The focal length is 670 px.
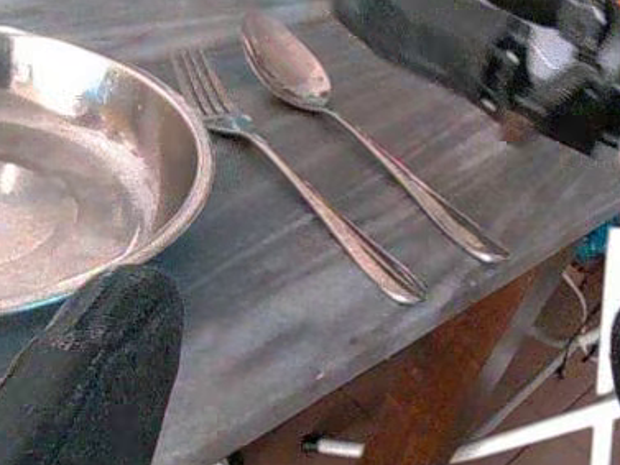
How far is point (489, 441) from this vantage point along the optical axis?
2.686 feet

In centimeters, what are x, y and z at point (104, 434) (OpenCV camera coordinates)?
(-2.2, 2.2, 7.1)

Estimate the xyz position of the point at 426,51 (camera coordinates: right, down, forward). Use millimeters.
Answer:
(41, -63, 233)

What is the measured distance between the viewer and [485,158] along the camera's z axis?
1.104ft

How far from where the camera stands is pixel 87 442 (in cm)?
6.7

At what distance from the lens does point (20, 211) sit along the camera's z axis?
235mm

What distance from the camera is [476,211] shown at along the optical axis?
0.29 m

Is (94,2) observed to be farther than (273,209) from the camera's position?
Yes

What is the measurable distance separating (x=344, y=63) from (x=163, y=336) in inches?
12.72

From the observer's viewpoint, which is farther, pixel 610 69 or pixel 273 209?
pixel 273 209

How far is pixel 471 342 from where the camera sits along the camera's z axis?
0.47 m

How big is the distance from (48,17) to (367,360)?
259 millimetres

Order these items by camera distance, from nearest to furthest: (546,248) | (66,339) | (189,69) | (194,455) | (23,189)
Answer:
(66,339) < (194,455) < (23,189) < (546,248) < (189,69)

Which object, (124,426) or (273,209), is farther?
(273,209)

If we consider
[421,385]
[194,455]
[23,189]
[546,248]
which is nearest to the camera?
[194,455]

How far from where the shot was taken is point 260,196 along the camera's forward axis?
27.0cm

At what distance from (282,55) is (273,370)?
0.22 meters

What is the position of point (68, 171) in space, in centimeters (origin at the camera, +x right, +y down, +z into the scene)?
(-8.9, -2.2, 25.2)

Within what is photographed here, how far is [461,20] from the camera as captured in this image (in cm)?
21.4

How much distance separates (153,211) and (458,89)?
0.384ft

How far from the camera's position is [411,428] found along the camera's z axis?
1.788 feet

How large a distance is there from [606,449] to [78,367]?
80.0 cm

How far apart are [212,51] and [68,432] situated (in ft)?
1.07
